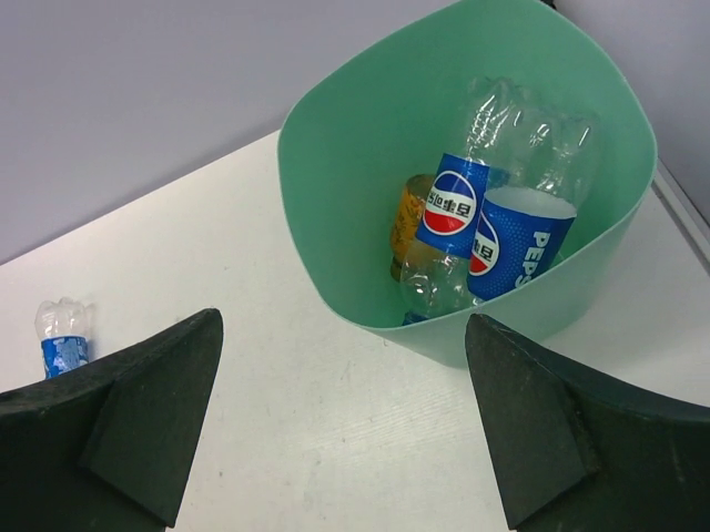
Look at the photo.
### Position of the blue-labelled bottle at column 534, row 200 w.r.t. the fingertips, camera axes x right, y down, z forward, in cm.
(13.3, -6.5, 16.3)

